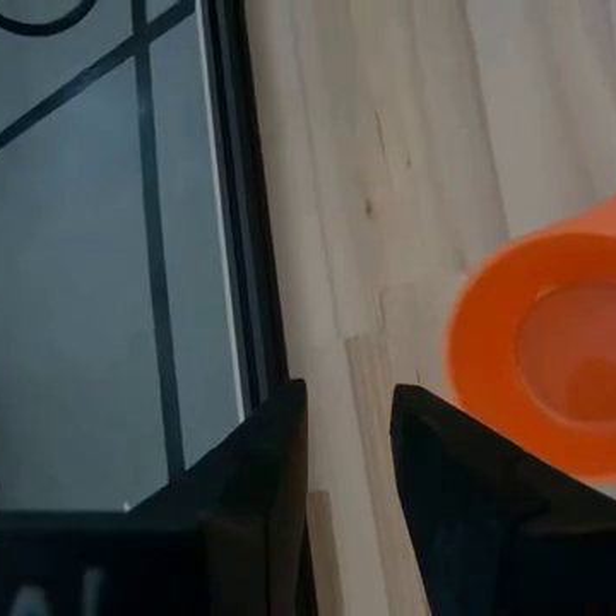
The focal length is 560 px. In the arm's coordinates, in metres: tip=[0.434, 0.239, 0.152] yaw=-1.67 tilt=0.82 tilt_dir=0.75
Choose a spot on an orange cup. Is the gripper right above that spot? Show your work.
Orange cup: at (591, 322)
Going straight down, the gripper lands at: (566, 403)
Error right in the image ~ 0.012 m
Error up in the image ~ 0.032 m
Image right, in the arm's axes = (cos(yaw), sin(yaw)) = (cos(-1.67), sin(-1.67)) = (-0.099, -0.995)
Image up, in the arm's axes = (-sin(yaw), cos(yaw)) = (0.995, -0.099)
Move = error right * image right + error up * image up = 0.012 * (-0.099, -0.995) + 0.032 * (0.995, -0.099) = (0.031, -0.015) m
New position = tip + move = (0.434, 0.239) + (0.031, -0.015) = (0.465, 0.224) m
Distance to move = sqrt(0.031**2 + (-0.015)**2) = 0.034 m
Lined up (within 0.02 m)? 0.034 >= 0.02, so no
